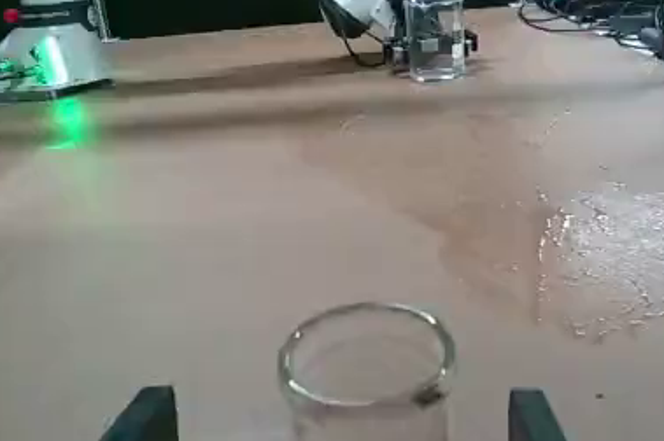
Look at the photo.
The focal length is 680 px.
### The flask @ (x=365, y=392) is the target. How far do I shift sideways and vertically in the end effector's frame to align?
left by 0.002 m, down by 0.083 m

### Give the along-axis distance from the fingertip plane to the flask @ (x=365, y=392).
around 0.182 m

